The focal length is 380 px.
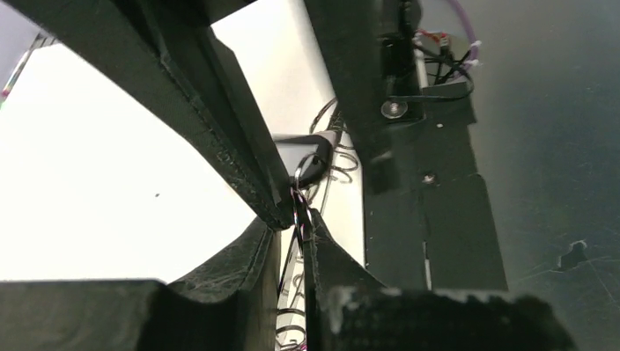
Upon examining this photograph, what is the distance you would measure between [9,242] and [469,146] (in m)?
0.65

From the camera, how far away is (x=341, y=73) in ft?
0.29

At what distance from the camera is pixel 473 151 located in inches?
16.80

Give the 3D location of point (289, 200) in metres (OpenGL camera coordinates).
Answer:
(-0.007, -0.008, -0.125)

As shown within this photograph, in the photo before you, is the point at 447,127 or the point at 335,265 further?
the point at 447,127

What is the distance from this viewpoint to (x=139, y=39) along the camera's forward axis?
3.13 inches

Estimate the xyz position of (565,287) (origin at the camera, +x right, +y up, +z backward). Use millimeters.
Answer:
(230, -100, -342)

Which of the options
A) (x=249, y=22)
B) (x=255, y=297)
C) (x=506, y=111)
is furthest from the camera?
(x=249, y=22)

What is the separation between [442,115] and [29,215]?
61.2cm

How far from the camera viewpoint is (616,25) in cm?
45.9

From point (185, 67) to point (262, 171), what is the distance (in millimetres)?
37

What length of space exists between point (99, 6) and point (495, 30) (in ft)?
1.78

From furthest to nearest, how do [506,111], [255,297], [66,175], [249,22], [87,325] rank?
1. [249,22]
2. [66,175]
3. [506,111]
4. [255,297]
5. [87,325]

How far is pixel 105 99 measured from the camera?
658 mm

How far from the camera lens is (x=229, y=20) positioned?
2.192 ft

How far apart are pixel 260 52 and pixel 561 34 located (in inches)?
16.43

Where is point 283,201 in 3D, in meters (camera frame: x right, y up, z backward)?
(-0.008, -0.008, -0.118)

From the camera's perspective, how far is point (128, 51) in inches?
3.19

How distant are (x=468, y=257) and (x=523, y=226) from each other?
2.51 inches

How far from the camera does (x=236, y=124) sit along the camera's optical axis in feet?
0.35

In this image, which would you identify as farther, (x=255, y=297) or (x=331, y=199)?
(x=331, y=199)

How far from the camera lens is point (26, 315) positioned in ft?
0.10
